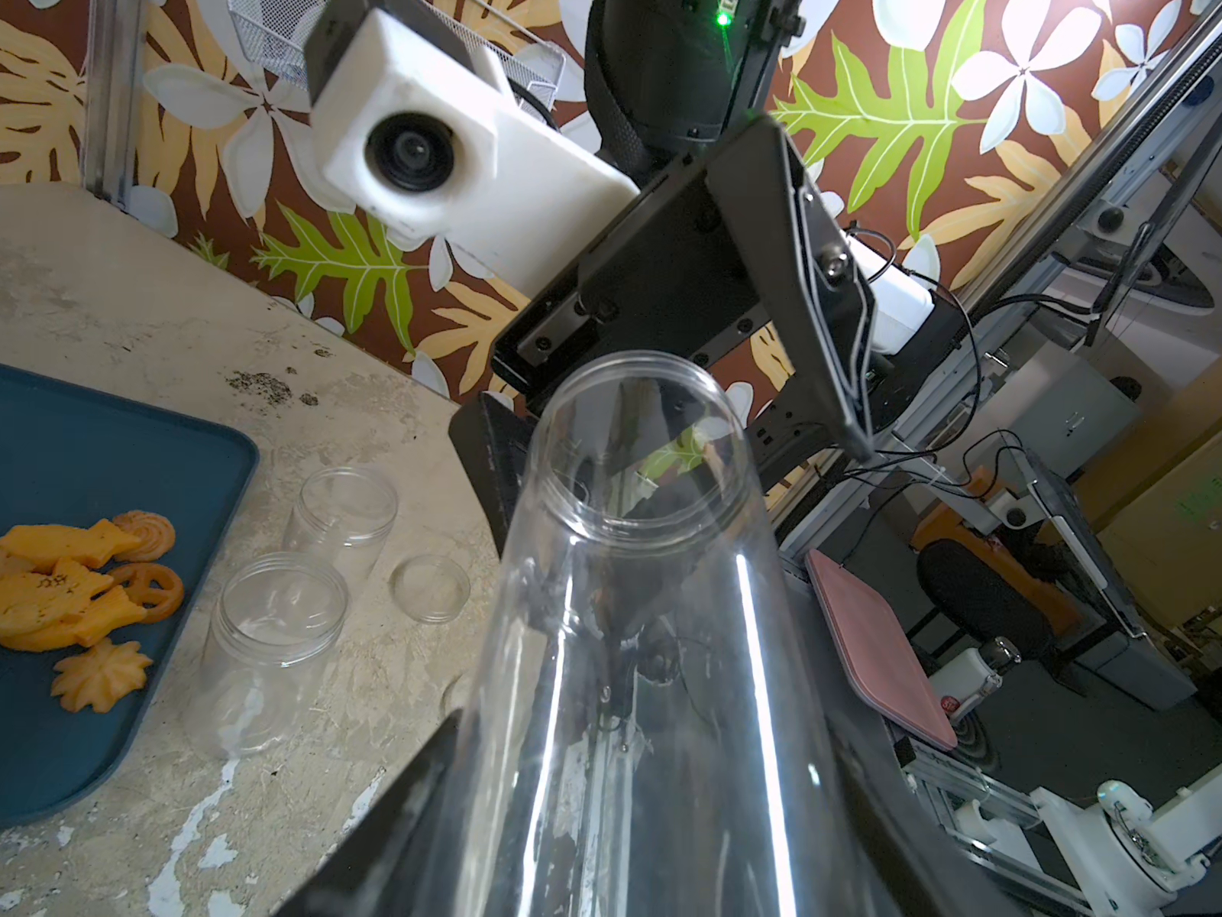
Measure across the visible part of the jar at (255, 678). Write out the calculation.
Real size ~ 13.4 cm
Edge pixels: (227, 757), (301, 553)
Apparent size = sqrt((301 - 227)**2 + (757 - 553)**2) = 217 px
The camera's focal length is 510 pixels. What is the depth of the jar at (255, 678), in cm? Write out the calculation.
Depth = focal length * real size / apparent size = 510 * 13.4 / 217 = 31.5 cm
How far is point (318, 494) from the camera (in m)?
0.358
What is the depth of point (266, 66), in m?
0.613
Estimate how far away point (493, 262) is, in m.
0.167
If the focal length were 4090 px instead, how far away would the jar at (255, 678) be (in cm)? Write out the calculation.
Depth = focal length * real size / apparent size = 4090 * 13.4 / 217 = 252.6 cm
